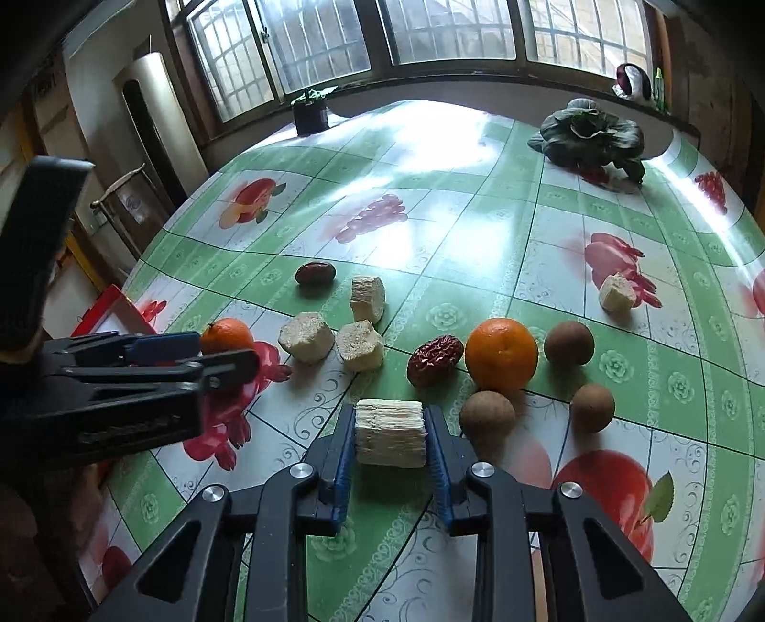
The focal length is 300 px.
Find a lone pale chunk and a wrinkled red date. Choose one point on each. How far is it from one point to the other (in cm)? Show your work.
Lone pale chunk: pixel (617, 293), depth ≈ 13.3 cm
Wrinkled red date: pixel (434, 360), depth ≈ 13.2 cm
Difference across the image ≈ 12.1 cm
Depth difference = 13.3 - 13.2 = 0.1 cm
Total distance = sqrt(difference across the image^2 + depth difference^2) = sqrt(12.1^2 + 0.1^2) = 12.1 cm
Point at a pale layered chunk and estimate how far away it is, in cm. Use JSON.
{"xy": [390, 433], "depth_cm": 10.5}
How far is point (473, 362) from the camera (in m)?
0.12
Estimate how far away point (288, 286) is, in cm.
21.5
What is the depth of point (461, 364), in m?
0.14
